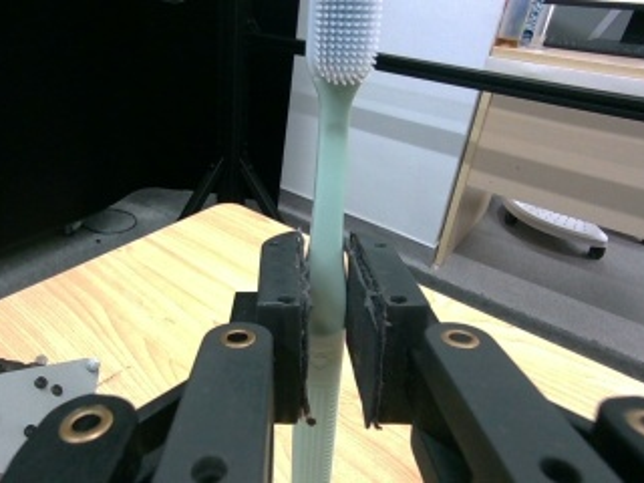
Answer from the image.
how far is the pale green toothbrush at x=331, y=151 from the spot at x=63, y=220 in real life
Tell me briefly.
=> Roughly 1.65m.
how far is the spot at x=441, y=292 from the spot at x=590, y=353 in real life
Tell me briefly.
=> Roughly 0.46m.
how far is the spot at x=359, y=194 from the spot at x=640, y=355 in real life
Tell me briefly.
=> Roughly 1.04m.
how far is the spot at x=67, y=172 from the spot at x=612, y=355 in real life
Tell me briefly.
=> Roughly 1.82m.
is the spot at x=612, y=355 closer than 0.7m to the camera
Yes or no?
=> no
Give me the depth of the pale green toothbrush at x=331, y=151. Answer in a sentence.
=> I'd say 0.10m.
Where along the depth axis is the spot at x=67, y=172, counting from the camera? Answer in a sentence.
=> I'd estimate 1.41m.
